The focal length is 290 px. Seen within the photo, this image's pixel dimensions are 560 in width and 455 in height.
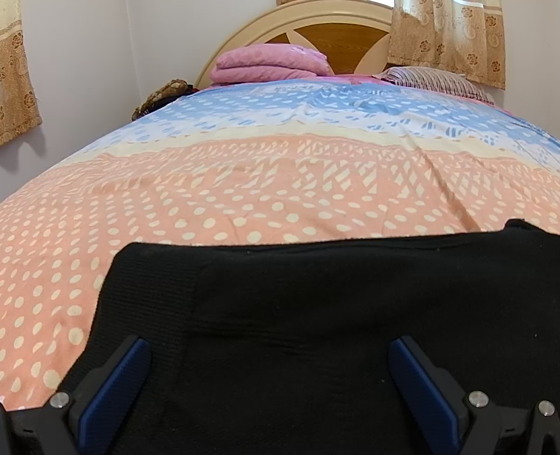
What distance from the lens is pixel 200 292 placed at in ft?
0.374

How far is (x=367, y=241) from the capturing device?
0.465 ft

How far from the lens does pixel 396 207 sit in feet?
0.700

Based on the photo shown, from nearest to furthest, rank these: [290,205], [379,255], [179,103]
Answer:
[379,255] < [290,205] < [179,103]

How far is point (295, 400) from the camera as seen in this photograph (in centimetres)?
8.7

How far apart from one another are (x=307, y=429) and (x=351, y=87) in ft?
3.503

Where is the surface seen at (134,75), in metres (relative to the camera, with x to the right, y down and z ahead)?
(-1.028, -1.139, 1.682)

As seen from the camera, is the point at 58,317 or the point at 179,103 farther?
the point at 179,103

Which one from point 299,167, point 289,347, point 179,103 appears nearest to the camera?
point 289,347

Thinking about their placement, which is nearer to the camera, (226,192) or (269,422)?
(269,422)

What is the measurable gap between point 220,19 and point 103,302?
77.15 inches

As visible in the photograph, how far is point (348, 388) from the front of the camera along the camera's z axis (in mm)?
89

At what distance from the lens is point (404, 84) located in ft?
3.879

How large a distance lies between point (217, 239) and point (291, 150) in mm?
182

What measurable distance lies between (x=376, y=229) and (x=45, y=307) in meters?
0.230

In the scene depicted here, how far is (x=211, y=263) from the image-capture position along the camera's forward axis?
0.122m

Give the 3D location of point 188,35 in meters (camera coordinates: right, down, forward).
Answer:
(-0.586, -1.308, 1.538)

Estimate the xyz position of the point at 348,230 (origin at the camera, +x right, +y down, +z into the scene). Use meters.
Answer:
(0.045, 0.001, 0.187)

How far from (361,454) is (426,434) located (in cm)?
2.3

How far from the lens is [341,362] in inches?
3.85

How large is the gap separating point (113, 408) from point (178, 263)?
0.072m

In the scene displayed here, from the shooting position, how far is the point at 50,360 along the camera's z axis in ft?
0.336

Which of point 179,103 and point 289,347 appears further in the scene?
point 179,103
